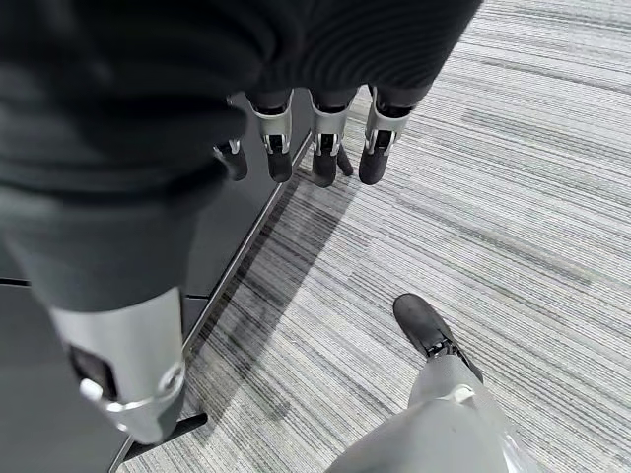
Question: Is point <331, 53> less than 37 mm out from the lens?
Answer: no

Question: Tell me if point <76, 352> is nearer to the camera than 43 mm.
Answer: no

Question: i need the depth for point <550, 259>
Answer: 483 mm

